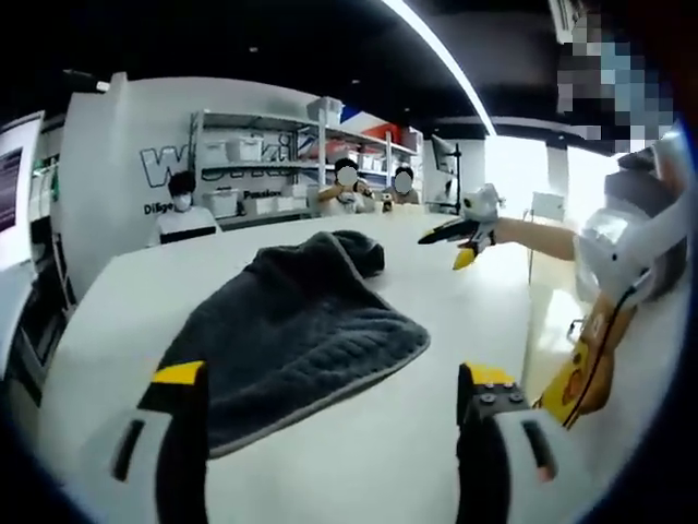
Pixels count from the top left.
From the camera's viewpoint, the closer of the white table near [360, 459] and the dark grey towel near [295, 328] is the white table.
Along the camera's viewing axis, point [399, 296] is 39.1 cm out.
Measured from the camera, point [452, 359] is 22.5 cm away.
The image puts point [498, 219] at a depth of 40.2 cm.
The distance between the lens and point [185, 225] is 133.7 cm.
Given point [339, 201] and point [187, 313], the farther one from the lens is point [339, 201].
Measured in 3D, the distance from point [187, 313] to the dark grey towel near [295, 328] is 20.1 cm.
